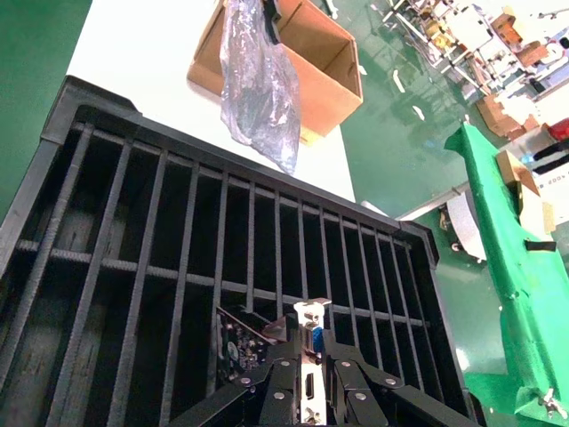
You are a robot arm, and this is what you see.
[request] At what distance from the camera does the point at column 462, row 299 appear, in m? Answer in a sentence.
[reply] Relative to the camera, the point at column 462, row 299 sits at a depth of 2.276 m.
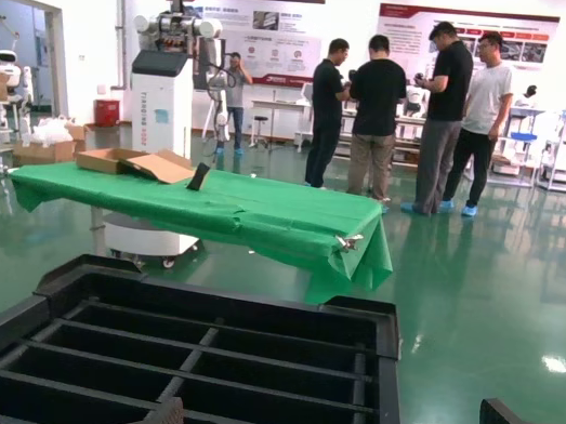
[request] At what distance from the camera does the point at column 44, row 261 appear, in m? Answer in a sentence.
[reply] Relative to the camera, the point at column 44, row 261 sits at a depth of 2.517 m.
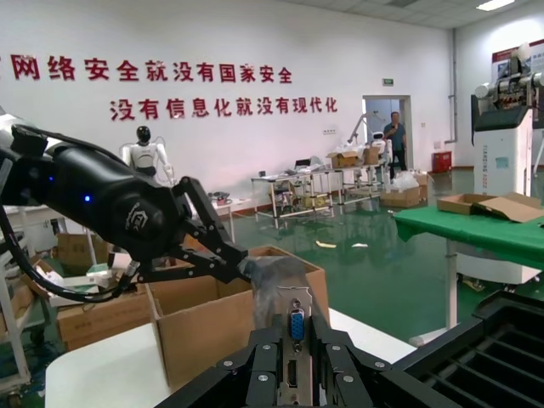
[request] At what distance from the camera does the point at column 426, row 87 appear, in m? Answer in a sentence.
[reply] Relative to the camera, the point at column 426, row 87 sits at a depth of 7.472 m.
